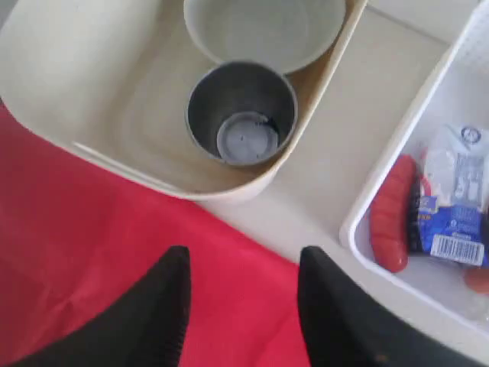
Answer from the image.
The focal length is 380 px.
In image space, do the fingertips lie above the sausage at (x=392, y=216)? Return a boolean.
False.

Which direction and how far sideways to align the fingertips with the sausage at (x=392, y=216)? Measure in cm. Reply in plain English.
Seen from the wrist camera, the sausage at (x=392, y=216) is offset from the fingertips by 11.3 centimeters right.

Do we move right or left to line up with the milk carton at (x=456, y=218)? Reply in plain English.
The milk carton at (x=456, y=218) is positioned to the gripper's right.

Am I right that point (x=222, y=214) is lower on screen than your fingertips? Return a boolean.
False.

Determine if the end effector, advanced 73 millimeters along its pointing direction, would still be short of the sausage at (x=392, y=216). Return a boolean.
true

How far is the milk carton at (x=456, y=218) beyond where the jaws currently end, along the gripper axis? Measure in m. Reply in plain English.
The approach-axis offset between the TCP and the milk carton at (x=456, y=218) is 0.130 meters.

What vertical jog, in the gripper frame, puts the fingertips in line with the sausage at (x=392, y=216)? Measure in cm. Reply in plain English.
The up/down offset of the sausage at (x=392, y=216) from the tool axis, in gripper coordinates, is 6.0 centimeters down.

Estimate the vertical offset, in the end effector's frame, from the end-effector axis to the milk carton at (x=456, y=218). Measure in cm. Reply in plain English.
The up/down offset of the milk carton at (x=456, y=218) from the tool axis, in gripper coordinates, is 4.9 centimeters down.

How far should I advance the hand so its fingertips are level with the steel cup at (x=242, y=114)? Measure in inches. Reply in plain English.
Projected onto the approach axis, the distance from the fingertips to the steel cup at (x=242, y=114) comes to 8.9 inches.

